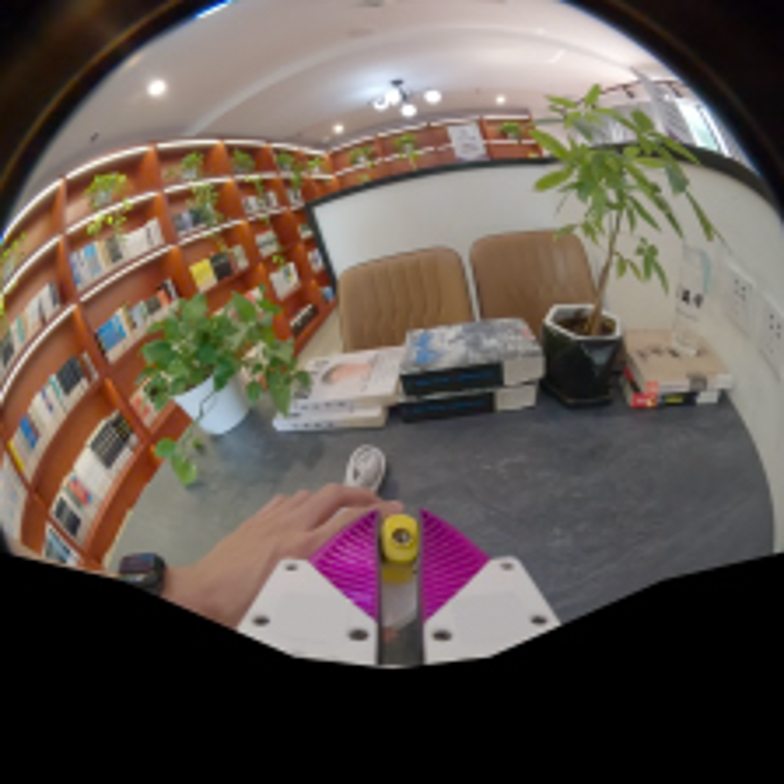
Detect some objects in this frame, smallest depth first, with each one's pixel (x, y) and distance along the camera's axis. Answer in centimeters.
1. black plant pot: [579, 369], 36.6 cm
2. book: [488, 351], 42.2 cm
3. book: [523, 397], 42.4 cm
4. book: [362, 414], 49.0 cm
5. green potted plant: [215, 365], 51.4 cm
6. book: [341, 383], 53.8 cm
7. white plant pot: [225, 407], 58.2 cm
8. brown leather chair: [519, 274], 86.9 cm
9. brown leather chair: [383, 299], 94.4 cm
10. book: [201, 274], 179.7 cm
11. green potted plant: [243, 162], 202.5 cm
12. book: [285, 281], 284.9 cm
13. green potted plant: [407, 145], 335.2 cm

